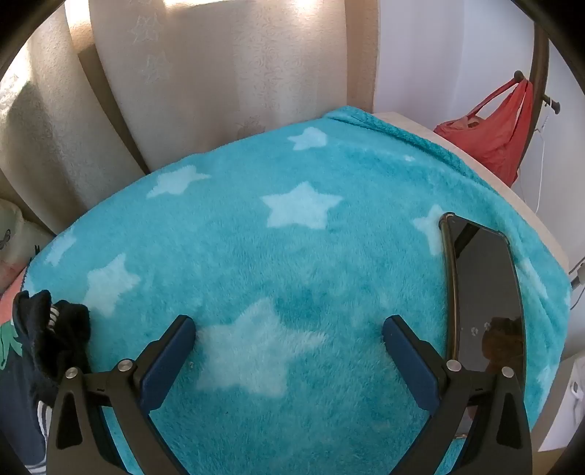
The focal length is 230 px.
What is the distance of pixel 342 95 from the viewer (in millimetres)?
268

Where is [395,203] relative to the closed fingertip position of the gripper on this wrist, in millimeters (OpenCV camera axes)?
(66, -67, 0)

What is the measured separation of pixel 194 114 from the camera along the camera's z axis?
0.688 ft

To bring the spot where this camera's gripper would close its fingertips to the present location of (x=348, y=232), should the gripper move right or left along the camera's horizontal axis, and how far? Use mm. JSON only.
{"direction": "right", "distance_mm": 30}

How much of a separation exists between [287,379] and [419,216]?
11.8 centimetres

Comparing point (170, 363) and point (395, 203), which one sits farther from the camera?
point (395, 203)

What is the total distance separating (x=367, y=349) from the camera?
3.25 inches

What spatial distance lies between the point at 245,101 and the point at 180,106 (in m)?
0.083

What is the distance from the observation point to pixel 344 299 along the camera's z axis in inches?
3.76

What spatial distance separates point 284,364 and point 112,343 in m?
0.089

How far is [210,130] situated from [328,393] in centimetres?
28.2

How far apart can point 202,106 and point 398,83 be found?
1.319 ft

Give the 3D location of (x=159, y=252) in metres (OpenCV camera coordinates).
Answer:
(-0.075, 0.001, 0.115)

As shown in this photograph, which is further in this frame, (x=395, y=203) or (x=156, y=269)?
(x=395, y=203)

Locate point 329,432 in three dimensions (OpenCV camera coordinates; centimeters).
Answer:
(1.5, 6.7, 6.2)

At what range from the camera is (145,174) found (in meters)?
0.220

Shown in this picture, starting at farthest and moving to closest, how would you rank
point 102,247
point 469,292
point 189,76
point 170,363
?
point 189,76 → point 102,247 → point 469,292 → point 170,363

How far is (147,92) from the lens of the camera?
0.155 meters

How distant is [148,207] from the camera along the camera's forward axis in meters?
0.139

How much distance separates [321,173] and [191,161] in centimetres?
11.2

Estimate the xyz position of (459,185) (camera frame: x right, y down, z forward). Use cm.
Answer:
(14.3, -5.5, 14.4)

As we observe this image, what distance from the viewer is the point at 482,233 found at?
11.1 cm

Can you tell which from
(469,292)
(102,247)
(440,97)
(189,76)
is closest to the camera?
(469,292)

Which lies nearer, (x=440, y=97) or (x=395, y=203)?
(x=395, y=203)

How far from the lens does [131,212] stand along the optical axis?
0.138 metres

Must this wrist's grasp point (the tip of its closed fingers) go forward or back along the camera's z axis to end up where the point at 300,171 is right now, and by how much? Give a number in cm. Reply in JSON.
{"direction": "forward", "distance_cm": 2.3}

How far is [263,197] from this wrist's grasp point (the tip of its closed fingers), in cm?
7.2
